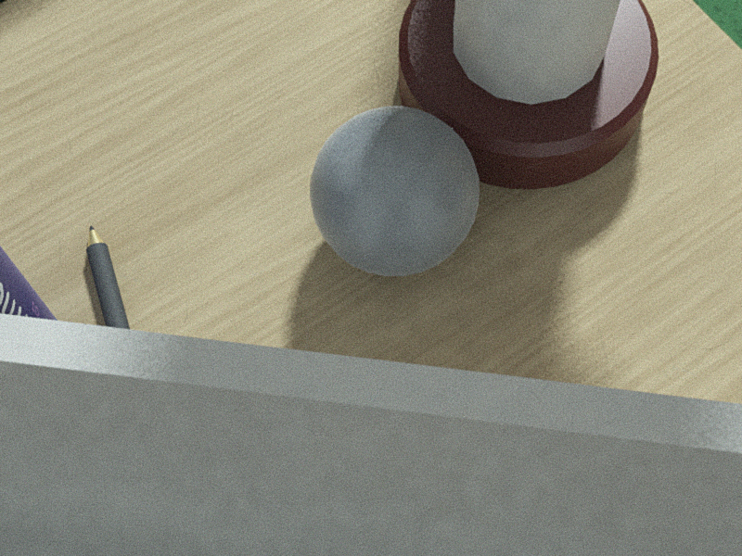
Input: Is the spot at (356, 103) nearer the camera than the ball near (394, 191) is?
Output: No
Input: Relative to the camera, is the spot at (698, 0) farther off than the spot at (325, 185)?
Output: Yes
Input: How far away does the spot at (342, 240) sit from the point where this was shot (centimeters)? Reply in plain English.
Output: The picture puts the spot at (342, 240) at a depth of 41.8 centimetres.
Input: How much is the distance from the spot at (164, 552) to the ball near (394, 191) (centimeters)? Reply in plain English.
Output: Measured point to point, the spot at (164, 552) and the ball near (394, 191) are 15.8 centimetres apart.
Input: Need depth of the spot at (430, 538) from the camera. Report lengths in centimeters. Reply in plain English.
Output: The camera is separated from the spot at (430, 538) by 31.3 centimetres.
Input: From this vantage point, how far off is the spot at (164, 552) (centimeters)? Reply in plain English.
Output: The distance from the camera to the spot at (164, 552) comes out to 40.7 centimetres.
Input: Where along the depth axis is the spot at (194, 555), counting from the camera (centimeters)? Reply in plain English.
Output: The distance between the lens and the spot at (194, 555) is 40.3 centimetres.
